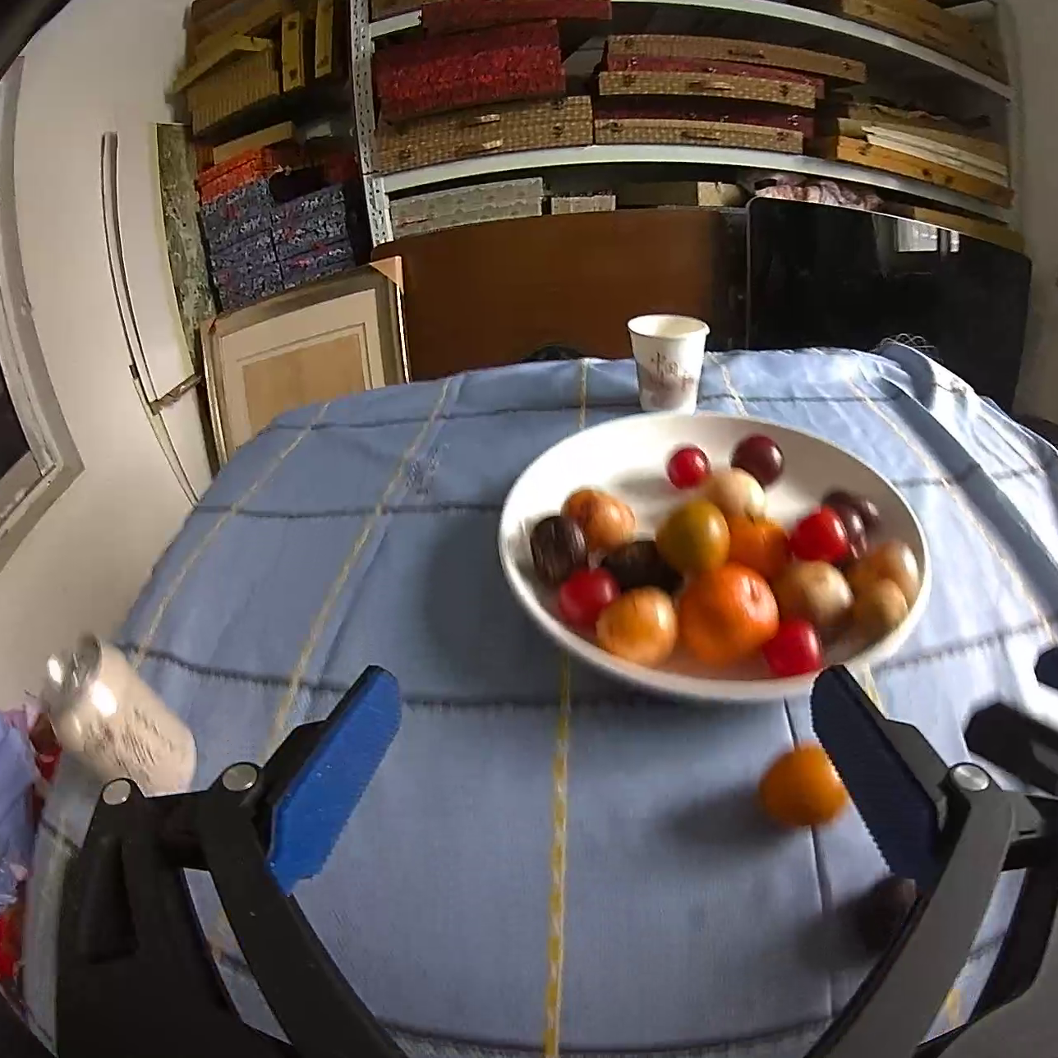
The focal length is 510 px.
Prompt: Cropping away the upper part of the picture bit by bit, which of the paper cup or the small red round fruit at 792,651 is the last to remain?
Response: the small red round fruit

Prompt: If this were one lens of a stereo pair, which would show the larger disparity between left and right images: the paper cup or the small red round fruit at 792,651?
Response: the small red round fruit

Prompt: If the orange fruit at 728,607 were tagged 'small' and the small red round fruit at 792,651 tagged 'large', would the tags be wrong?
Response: yes

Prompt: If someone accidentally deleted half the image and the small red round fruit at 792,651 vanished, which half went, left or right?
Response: right

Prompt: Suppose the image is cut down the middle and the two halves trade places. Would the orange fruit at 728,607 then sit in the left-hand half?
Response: yes

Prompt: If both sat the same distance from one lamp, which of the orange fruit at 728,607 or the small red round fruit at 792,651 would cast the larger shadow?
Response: the orange fruit

